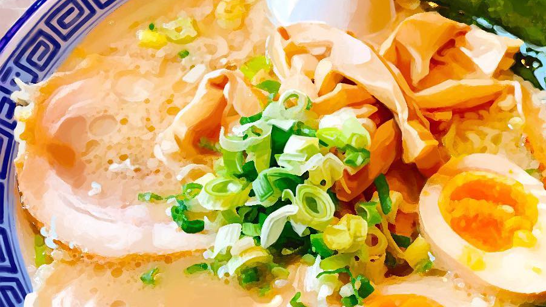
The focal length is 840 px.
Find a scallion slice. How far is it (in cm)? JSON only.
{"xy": [383, 193], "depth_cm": 28.2}
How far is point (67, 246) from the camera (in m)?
0.27
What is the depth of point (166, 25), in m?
0.35
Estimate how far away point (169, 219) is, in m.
0.28
